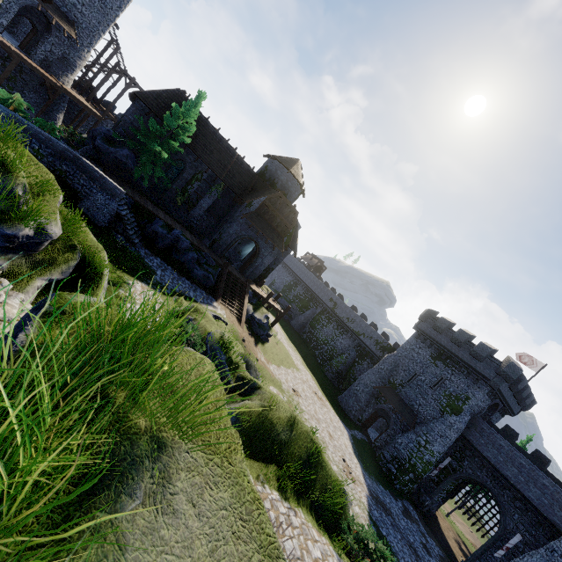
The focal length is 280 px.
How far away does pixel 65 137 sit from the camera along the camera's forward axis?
27627mm

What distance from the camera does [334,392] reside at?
3886cm

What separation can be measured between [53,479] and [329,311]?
172 feet

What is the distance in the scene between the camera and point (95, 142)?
20.9 meters

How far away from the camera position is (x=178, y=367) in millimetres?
2861

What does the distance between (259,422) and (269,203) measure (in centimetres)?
2196

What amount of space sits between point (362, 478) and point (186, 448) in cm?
2695

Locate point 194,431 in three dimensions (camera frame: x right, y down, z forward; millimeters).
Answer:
(-714, 1242, 2331)

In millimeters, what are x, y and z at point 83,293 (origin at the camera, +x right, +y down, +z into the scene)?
(-5963, 362, 8524)

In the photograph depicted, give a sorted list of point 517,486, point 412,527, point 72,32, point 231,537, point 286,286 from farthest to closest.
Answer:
point 286,286 → point 72,32 → point 517,486 → point 412,527 → point 231,537

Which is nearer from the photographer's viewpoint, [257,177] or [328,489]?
[328,489]

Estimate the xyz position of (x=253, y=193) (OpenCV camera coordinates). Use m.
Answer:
(-2.90, -9.36, 29.83)

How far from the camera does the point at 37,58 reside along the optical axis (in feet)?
93.1

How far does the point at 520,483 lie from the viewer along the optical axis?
1000 inches

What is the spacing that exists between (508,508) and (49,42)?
62.3 meters

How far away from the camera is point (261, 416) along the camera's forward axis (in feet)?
35.9

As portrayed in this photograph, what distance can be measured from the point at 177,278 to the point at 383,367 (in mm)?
28077

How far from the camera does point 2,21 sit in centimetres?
2507

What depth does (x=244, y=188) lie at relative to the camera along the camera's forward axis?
29868mm

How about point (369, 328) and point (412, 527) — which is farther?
point (369, 328)

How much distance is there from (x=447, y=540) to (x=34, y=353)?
4139 centimetres

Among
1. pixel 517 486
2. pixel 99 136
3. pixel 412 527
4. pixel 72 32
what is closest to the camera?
pixel 99 136
